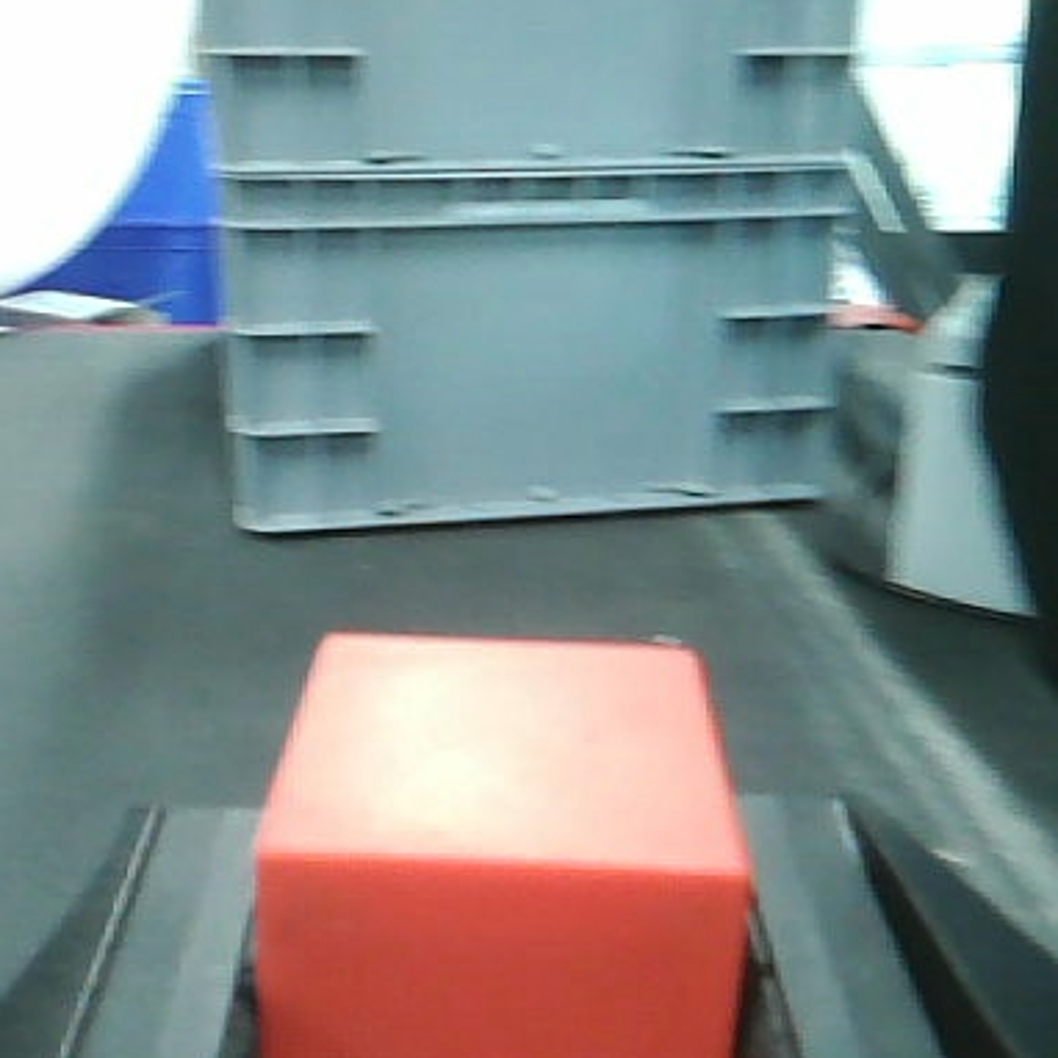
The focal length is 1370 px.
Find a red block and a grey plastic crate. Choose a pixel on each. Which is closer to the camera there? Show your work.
Red block: at (510, 876), depth ≈ 8.9 cm
Grey plastic crate: at (466, 31), depth ≈ 80.4 cm
Depths: 8.9 < 80.4
Answer: red block
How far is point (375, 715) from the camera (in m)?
0.105
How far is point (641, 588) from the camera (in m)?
0.813
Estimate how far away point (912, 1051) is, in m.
0.083
